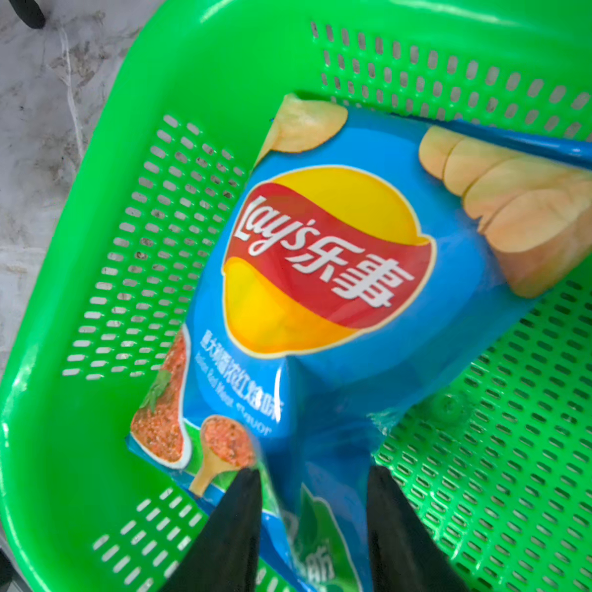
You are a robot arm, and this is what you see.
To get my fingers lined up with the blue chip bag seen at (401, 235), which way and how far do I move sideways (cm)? Looks like 2.8 cm to the right.
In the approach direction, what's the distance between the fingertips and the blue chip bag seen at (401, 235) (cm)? I'd say 4.6 cm.
